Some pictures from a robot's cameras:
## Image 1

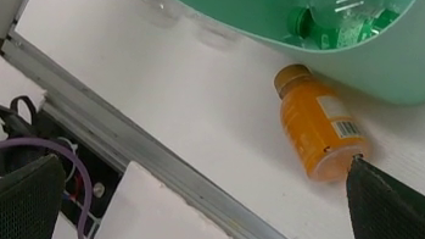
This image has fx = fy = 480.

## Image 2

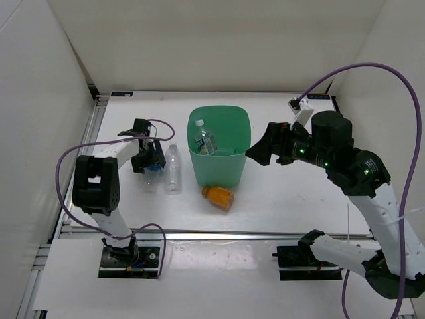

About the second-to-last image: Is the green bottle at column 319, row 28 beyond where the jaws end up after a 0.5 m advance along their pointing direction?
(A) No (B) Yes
A
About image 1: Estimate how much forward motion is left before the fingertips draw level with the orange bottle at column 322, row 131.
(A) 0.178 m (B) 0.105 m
A
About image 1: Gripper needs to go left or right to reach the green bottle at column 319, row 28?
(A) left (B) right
B
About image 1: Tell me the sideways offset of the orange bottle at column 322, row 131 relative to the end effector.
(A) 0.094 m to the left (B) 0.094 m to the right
B
